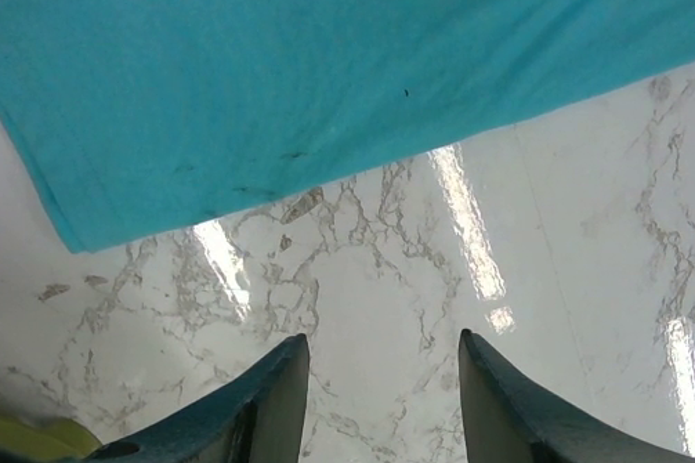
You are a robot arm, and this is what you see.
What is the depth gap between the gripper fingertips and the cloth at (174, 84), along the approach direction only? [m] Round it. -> 0.13
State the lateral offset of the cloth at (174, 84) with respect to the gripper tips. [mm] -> left: 91
